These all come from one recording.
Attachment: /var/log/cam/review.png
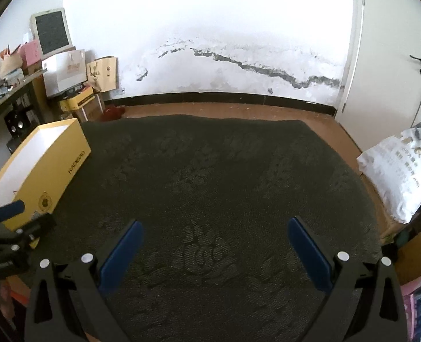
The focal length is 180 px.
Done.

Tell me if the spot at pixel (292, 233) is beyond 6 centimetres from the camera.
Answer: yes
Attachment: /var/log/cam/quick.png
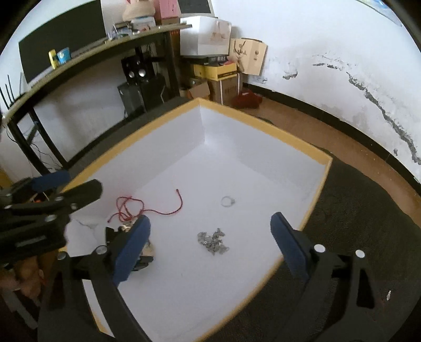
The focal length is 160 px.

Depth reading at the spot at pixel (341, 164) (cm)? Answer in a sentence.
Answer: From the look of it, the spot at pixel (341, 164) is 28.8 centimetres from the camera.
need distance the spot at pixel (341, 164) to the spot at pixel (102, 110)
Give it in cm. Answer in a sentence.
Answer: A straight line from the spot at pixel (341, 164) to the spot at pixel (102, 110) would be 141.6 centimetres long.
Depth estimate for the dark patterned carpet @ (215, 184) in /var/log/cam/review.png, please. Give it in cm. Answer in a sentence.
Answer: Relative to the camera, the dark patterned carpet @ (215, 184) in /var/log/cam/review.png sits at a depth of 32.5 centimetres.
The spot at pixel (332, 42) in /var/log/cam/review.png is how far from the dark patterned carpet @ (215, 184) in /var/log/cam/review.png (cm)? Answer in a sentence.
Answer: The dark patterned carpet @ (215, 184) in /var/log/cam/review.png and the spot at pixel (332, 42) in /var/log/cam/review.png are 174.9 centimetres apart.
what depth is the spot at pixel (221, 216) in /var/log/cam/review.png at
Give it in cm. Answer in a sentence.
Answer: The estimated depth of the spot at pixel (221, 216) in /var/log/cam/review.png from the camera is 27.7 centimetres.
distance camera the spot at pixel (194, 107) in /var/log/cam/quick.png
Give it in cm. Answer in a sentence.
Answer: Along the camera's viewing axis, the spot at pixel (194, 107) in /var/log/cam/quick.png is 27.2 centimetres out.
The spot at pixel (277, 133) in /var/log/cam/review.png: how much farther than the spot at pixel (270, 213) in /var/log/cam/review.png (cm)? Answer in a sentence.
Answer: Measured from the camera, the spot at pixel (277, 133) in /var/log/cam/review.png sits behind the spot at pixel (270, 213) in /var/log/cam/review.png by 16.6 centimetres.
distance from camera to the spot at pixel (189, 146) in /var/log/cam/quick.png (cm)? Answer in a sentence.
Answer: The depth of the spot at pixel (189, 146) in /var/log/cam/quick.png is 31.9 centimetres.
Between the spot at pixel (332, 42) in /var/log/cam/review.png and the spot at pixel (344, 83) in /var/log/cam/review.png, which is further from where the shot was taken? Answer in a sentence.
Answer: As for the spot at pixel (344, 83) in /var/log/cam/review.png and the spot at pixel (332, 42) in /var/log/cam/review.png, the farther away is the spot at pixel (344, 83) in /var/log/cam/review.png.
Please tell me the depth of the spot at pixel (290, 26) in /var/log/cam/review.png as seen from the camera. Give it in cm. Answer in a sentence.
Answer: In camera coordinates, the spot at pixel (290, 26) in /var/log/cam/review.png has a depth of 99.6 centimetres.
